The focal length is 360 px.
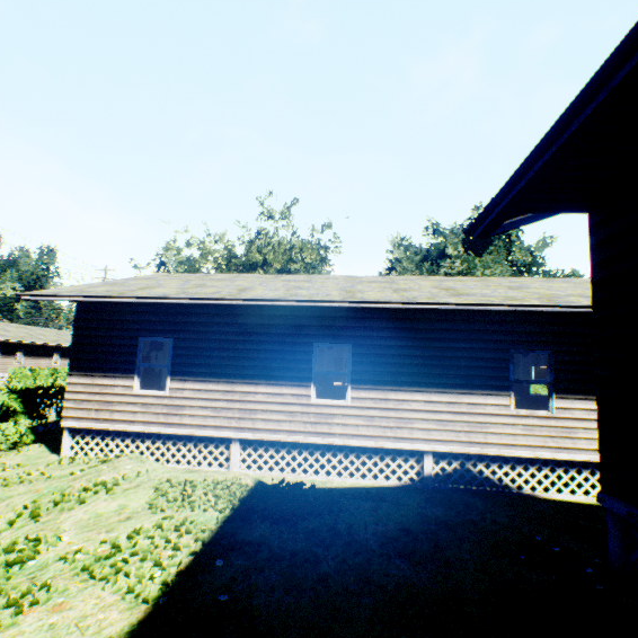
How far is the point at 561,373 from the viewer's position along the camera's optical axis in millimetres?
9072

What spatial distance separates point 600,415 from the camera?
4.34 m

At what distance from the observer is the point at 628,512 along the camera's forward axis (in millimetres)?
3702

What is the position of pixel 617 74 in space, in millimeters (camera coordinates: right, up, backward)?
(2008, 1641, -2520)

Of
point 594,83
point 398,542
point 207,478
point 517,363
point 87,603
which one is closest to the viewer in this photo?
point 594,83

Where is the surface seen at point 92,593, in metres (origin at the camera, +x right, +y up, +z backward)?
(-2.03, -2.46, -3.13)

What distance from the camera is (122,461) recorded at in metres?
7.63

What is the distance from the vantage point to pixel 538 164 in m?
3.55

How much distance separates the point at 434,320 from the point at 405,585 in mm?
6903

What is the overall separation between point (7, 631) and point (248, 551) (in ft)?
6.86

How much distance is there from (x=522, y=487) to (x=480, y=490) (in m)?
1.45

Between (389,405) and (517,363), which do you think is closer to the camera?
(389,405)

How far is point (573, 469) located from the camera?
882cm

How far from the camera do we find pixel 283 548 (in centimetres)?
411

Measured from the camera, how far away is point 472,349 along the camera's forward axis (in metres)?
9.34

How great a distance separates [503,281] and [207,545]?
12892 millimetres

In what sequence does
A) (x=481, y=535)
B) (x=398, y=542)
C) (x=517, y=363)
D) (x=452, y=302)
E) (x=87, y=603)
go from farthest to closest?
(x=517, y=363), (x=452, y=302), (x=481, y=535), (x=398, y=542), (x=87, y=603)

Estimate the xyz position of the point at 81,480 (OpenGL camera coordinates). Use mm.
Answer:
(-4143, -2829, -6130)

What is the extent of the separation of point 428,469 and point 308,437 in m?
3.12

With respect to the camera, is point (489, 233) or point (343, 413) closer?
point (489, 233)

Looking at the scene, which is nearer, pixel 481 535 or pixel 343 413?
pixel 481 535

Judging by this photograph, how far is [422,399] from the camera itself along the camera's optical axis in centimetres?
927

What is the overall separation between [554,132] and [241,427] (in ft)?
29.0
